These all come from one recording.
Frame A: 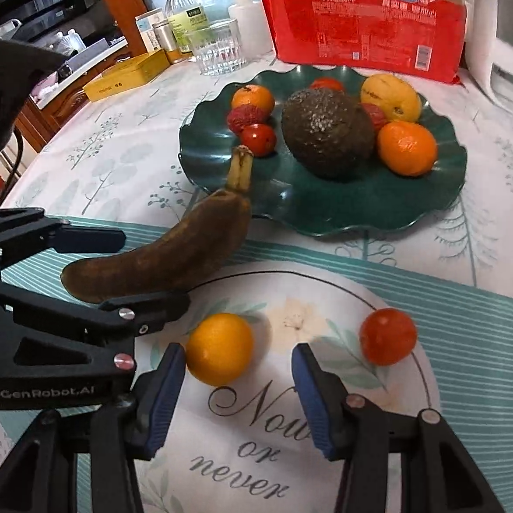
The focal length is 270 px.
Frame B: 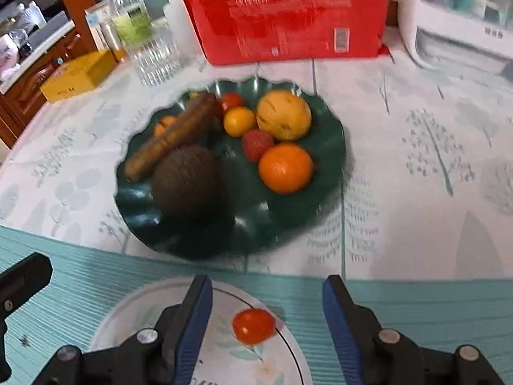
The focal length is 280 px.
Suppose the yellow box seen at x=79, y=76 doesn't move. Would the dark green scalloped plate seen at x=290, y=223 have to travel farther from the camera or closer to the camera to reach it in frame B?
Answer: Farther.
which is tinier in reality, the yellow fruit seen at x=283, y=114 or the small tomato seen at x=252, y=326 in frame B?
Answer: The small tomato.
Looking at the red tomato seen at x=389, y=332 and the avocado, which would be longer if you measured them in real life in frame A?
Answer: The avocado.
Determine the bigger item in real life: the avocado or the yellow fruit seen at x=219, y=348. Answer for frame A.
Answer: The avocado.
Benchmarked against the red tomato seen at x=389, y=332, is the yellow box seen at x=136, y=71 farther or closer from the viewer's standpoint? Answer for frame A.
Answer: Farther.
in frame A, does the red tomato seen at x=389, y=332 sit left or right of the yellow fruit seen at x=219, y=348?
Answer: Right.
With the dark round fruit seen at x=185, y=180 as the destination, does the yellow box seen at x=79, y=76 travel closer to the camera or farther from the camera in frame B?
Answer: Closer.
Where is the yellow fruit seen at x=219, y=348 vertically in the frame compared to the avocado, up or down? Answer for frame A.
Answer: Down.
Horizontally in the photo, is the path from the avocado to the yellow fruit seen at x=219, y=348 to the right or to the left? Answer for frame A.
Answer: Left.
